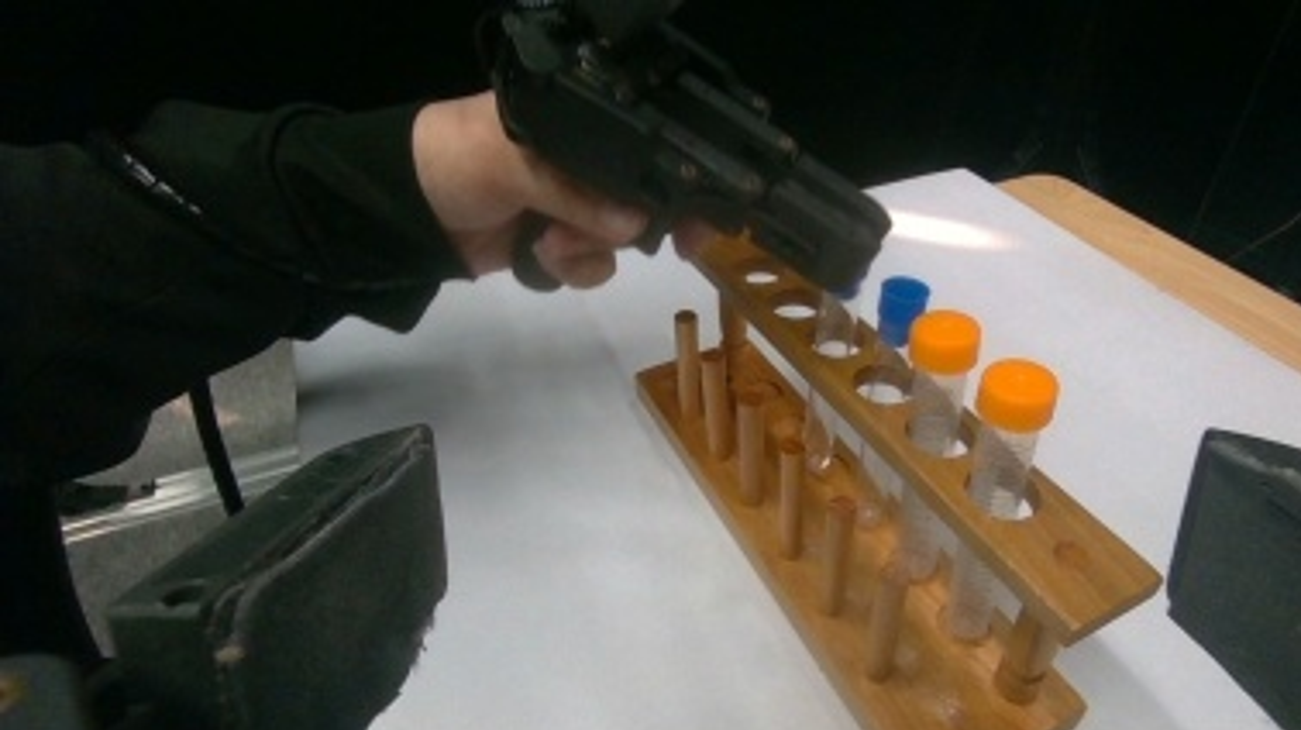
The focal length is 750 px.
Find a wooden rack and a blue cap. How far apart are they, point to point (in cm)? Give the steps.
Wooden rack: at (958, 707), depth ≈ 25.1 cm
Blue cap: at (903, 290), depth ≈ 24.9 cm
Offset in the image plane ≈ 14.1 cm
Depth offset = 25.1 − 24.9 = 0.2 cm
Straight-line distance = √(offset in the image plane² + depth offset²) = √(14.1² + 0.2²) = 14.1 cm
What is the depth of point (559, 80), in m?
0.223
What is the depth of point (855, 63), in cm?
128.9
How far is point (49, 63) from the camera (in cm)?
75.3
